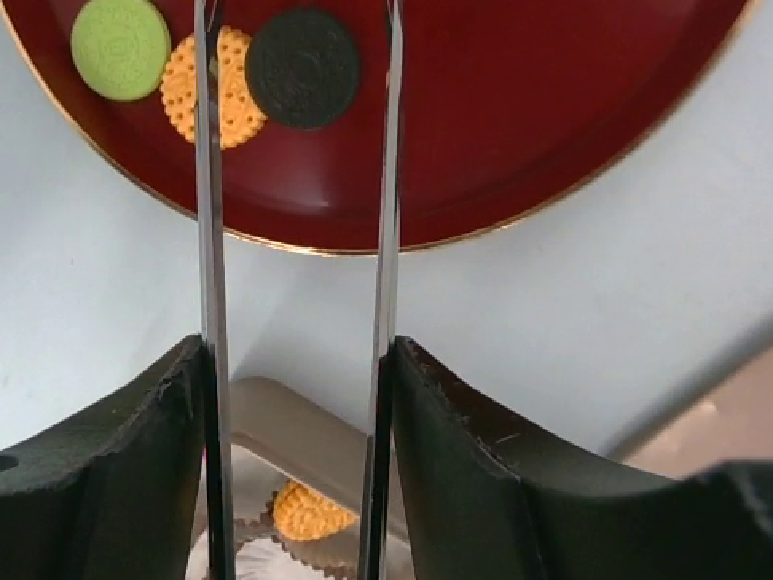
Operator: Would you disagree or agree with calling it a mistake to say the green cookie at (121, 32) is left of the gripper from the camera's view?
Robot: disagree
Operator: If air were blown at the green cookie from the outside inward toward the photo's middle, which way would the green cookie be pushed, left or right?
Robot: right
